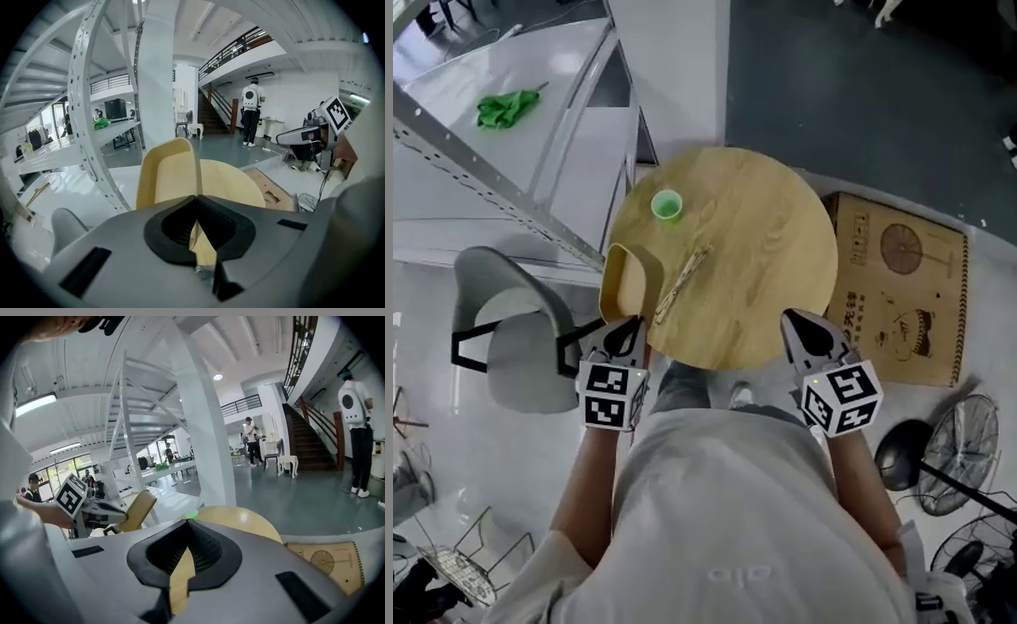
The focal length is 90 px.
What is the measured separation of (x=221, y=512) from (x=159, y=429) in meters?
0.987

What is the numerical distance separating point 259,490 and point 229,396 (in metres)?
5.815

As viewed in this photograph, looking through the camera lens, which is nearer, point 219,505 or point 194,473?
point 219,505

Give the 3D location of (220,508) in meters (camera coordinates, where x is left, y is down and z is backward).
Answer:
(-0.191, 0.259, -0.598)

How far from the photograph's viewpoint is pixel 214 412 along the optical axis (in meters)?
0.606

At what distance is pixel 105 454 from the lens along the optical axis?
355.5 cm

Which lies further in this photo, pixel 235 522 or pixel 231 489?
pixel 231 489

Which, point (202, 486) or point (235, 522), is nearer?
point (235, 522)

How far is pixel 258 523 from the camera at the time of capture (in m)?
0.377

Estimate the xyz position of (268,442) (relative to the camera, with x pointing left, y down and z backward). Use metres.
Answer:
(-2.184, -0.786, -2.242)

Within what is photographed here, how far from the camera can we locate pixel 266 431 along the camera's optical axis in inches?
116.86

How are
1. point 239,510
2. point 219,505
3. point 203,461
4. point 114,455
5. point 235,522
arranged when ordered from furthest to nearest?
1. point 114,455
2. point 203,461
3. point 219,505
4. point 239,510
5. point 235,522

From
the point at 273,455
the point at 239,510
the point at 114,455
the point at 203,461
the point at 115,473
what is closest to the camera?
the point at 239,510

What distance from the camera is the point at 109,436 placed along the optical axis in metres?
1.377

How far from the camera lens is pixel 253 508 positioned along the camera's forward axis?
3.763ft

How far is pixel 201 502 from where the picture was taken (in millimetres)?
877

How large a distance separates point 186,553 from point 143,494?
0.312 metres

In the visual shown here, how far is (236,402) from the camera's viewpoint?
4594mm

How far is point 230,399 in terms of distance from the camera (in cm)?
468.4

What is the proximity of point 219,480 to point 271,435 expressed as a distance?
3.654 meters

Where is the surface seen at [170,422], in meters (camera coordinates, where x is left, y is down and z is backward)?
(0.211, -0.465, -0.849)

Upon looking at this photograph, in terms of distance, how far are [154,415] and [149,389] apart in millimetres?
508

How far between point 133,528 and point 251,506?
1463 mm
